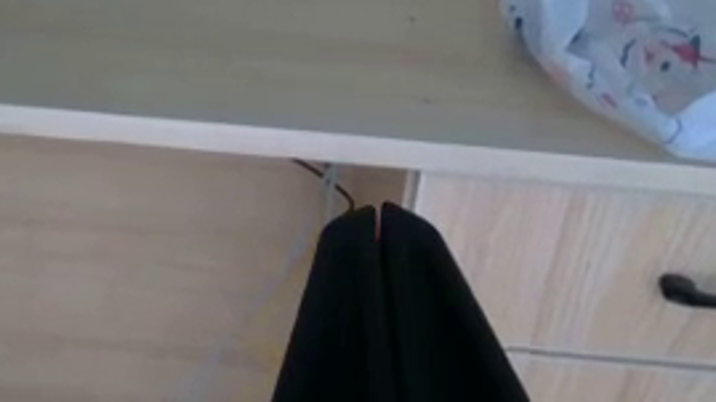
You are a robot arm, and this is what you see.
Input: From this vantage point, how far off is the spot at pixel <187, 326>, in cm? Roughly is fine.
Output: 123 cm
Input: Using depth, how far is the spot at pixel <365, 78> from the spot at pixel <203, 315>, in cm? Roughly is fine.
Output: 74 cm
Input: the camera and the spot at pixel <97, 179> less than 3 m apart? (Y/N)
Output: Y
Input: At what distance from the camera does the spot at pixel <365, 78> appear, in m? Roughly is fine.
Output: 0.55 m
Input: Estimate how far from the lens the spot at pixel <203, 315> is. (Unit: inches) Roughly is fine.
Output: 48 in
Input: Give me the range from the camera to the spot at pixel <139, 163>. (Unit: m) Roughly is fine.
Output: 1.07 m
